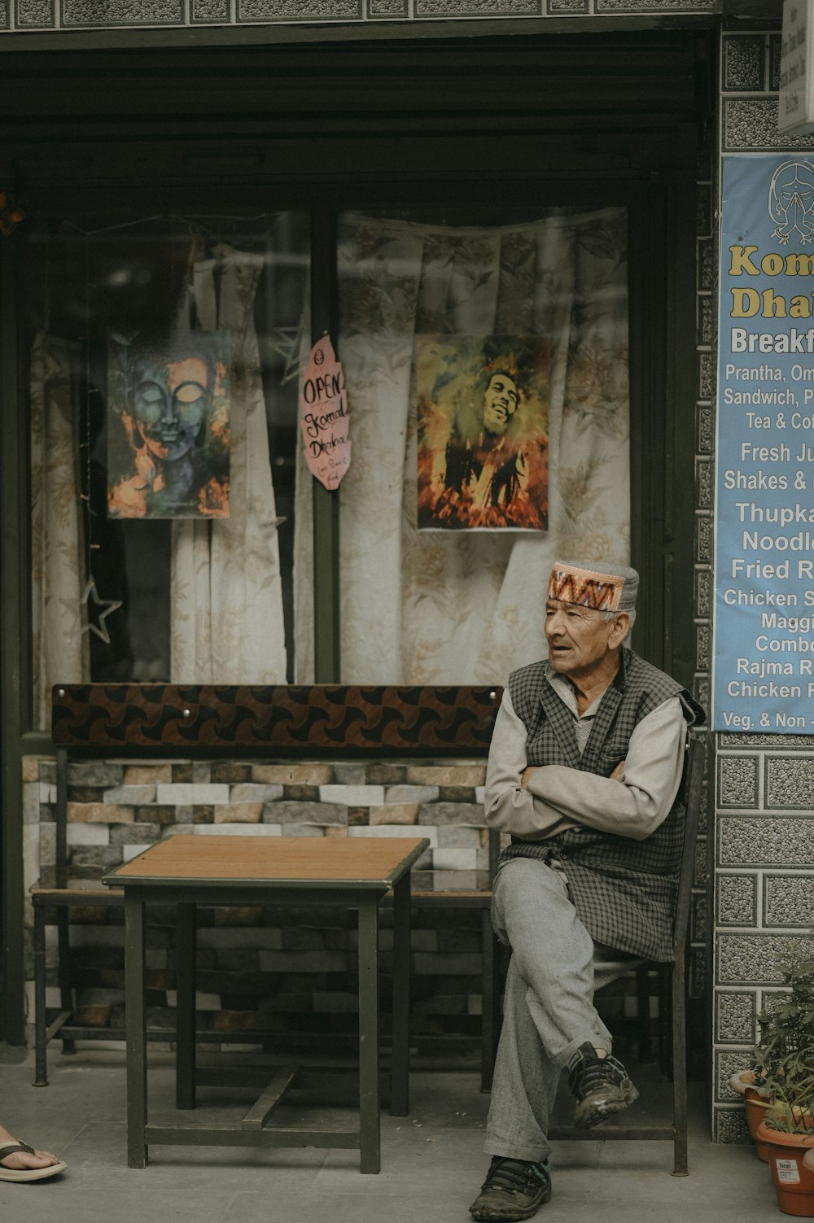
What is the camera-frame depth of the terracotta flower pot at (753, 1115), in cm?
471.5
